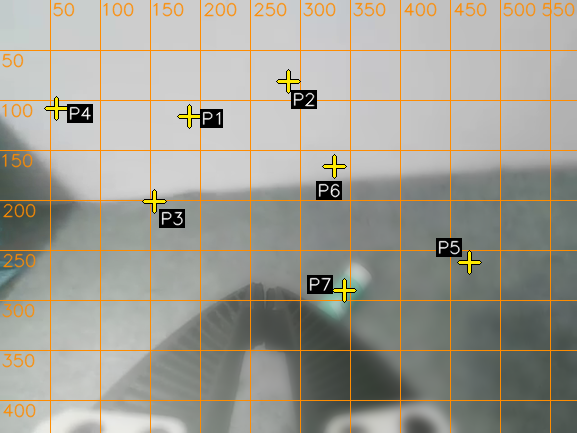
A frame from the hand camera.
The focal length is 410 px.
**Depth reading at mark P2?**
about 36.3 centimeters

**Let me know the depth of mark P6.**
about 43.6 centimeters

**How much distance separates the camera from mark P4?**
about 42.4 centimeters

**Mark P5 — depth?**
about 30.8 centimeters

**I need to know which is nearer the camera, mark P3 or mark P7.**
mark P7

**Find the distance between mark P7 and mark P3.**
about 28.0 centimeters

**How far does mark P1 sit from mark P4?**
about 14.3 centimeters

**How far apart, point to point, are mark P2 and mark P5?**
about 21.4 centimeters

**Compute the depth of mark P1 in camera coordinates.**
about 41.1 centimeters

